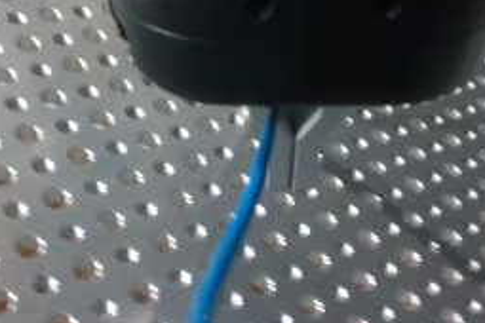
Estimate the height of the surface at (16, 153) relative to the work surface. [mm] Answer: 0 millimetres
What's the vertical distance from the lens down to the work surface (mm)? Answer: 191 millimetres
